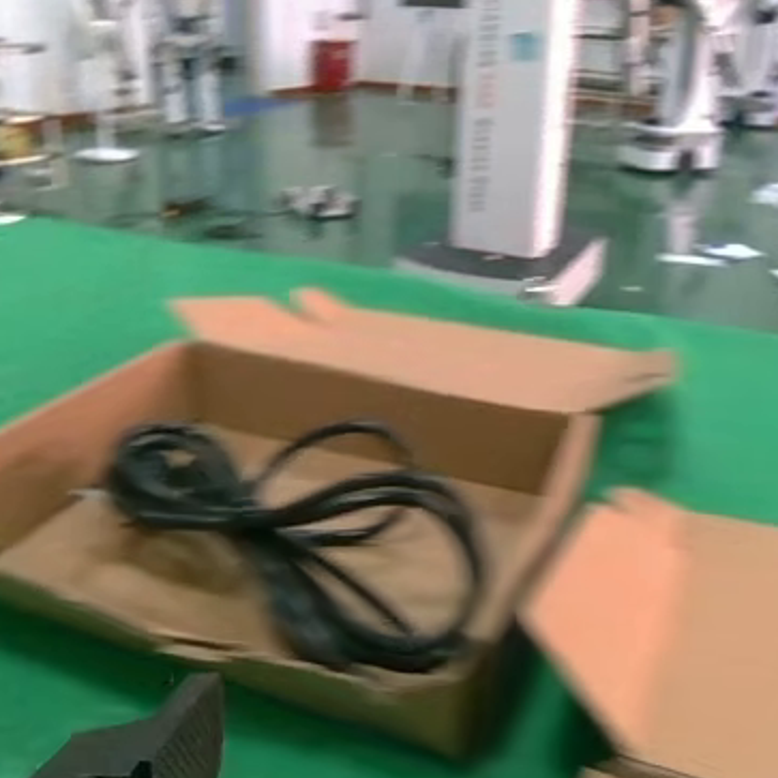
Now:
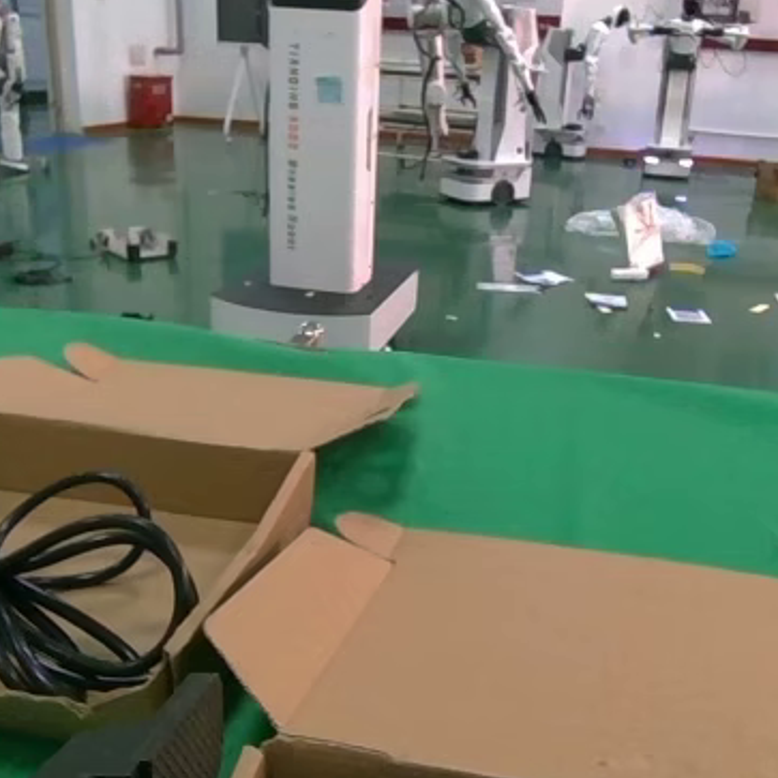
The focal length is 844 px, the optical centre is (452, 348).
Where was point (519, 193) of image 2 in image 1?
[706, 163]
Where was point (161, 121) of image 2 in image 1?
[340, 85]
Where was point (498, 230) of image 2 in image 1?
[677, 200]
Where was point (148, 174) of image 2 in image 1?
[329, 137]
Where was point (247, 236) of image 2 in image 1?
[422, 199]
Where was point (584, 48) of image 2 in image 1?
[777, 9]
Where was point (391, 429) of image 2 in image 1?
[646, 397]
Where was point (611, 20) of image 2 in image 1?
out of view
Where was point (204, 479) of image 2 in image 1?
[463, 437]
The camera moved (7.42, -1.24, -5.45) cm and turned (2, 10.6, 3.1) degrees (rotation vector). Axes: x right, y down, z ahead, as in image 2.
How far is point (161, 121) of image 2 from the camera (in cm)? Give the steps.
In image 1: (340, 85)
Lens distortion: small
With the camera's turn undone = (340, 85) rotated by (-2, -10.6, -3.1) degrees = (163, 117)
Disparity in y = 117 - 121 = -4 px, too small to triangulate
Depth by eye ≈ 718.2 cm
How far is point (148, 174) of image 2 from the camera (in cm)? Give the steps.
In image 1: (329, 137)
Lens distortion: small
With the camera's turn undone = (329, 137) rotated by (-2, -10.6, -3.1) degrees = (154, 171)
Disparity in x = 154 - 148 = 6 px, too small to triangulate
Depth by eye ≈ 594.1 cm
